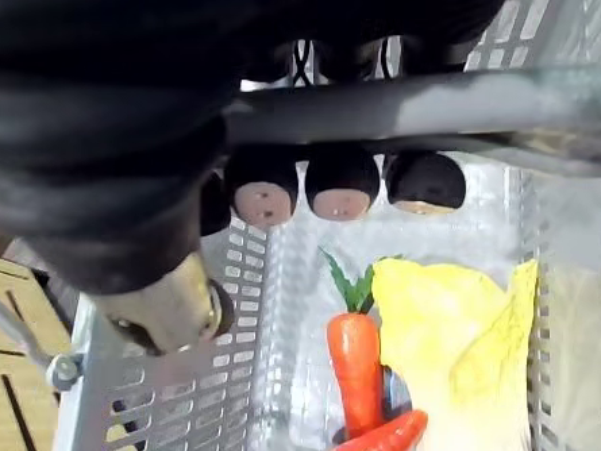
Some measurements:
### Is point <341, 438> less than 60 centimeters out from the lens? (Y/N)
Y.

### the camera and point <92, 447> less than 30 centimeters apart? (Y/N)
Y.

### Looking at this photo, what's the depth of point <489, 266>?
It's roughly 31.5 centimeters from the lens.

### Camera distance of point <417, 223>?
Maybe 34.0 centimeters.

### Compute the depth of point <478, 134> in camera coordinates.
8.3 centimeters, roughly.

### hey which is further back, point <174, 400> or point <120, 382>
Point <174, 400>.

